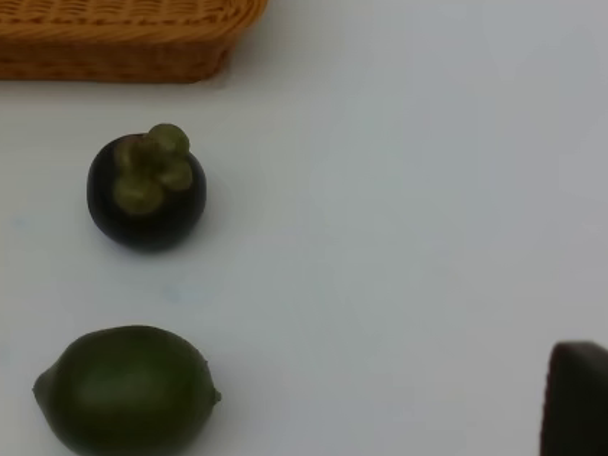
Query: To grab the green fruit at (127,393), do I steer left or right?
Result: I'm going with left.
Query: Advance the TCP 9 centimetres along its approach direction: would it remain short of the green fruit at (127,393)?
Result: yes
